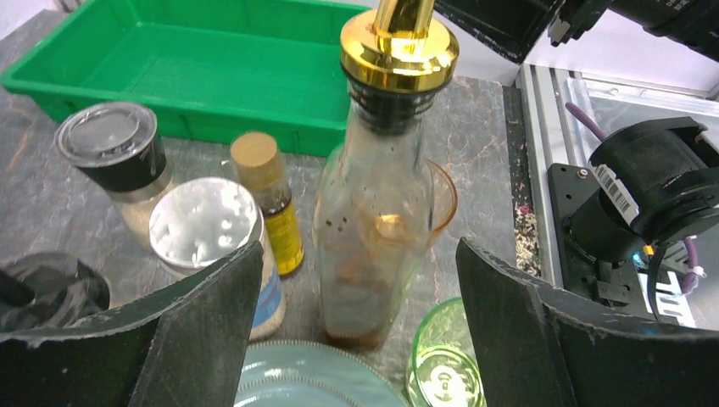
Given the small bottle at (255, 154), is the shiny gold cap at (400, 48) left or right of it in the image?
right
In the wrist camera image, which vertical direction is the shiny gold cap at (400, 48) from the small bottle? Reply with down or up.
up
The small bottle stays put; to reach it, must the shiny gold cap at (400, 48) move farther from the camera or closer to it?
farther
